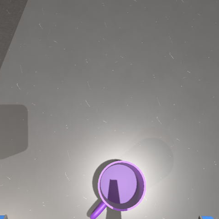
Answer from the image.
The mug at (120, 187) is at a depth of forty-five centimetres.
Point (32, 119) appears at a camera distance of forty-nine centimetres.
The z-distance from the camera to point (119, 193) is forty-five centimetres.
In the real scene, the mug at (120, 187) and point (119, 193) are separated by one centimetre, point to point.
